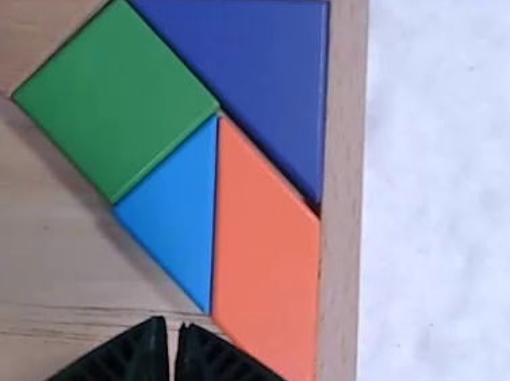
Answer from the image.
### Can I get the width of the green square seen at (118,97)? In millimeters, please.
About 34 mm.

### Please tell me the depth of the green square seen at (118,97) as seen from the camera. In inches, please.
Roughly 6 in.

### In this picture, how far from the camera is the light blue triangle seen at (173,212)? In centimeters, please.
Its depth is about 14 cm.

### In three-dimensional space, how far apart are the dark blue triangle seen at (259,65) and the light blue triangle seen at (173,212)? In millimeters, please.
My estimate is 39 mm.

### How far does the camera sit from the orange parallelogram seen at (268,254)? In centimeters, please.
Looks like 14 cm.

